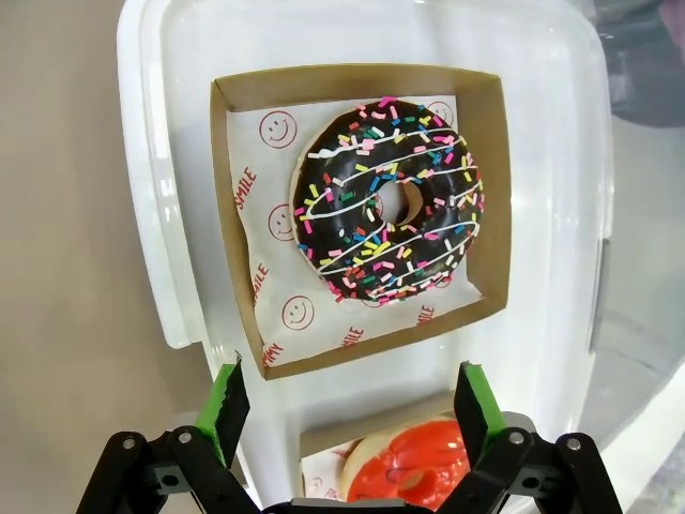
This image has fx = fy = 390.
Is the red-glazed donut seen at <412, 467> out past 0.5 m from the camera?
No.
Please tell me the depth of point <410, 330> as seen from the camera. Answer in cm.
19.8 cm or so.
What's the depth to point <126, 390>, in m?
That's 0.181 m.
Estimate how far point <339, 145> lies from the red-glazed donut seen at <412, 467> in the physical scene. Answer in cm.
Best guess: 18.7 cm.
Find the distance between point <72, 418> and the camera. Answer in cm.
The depth is 17.2 cm.
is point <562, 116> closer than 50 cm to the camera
Yes.
